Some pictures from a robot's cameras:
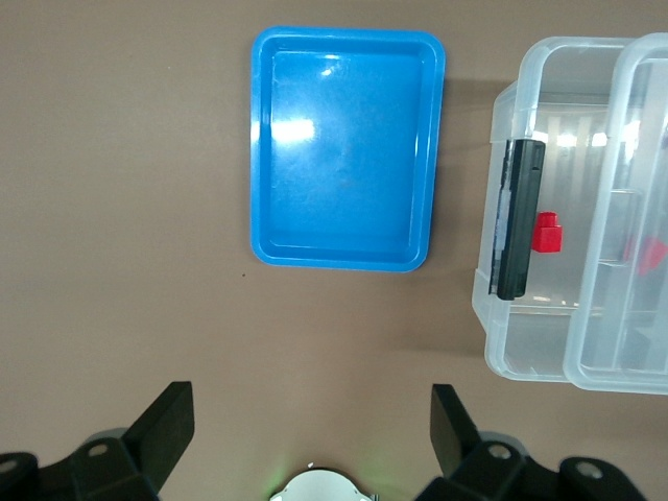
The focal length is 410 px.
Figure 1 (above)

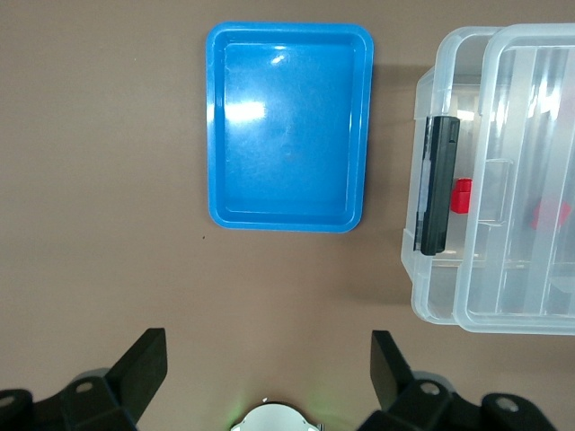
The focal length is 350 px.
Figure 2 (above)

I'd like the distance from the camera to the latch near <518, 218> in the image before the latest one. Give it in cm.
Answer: 43.6cm.
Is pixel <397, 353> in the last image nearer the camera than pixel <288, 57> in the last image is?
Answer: Yep.
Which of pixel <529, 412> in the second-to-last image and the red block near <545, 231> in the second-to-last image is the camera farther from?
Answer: Pixel <529, 412> in the second-to-last image.
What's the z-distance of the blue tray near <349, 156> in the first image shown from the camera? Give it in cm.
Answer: 59.8cm.
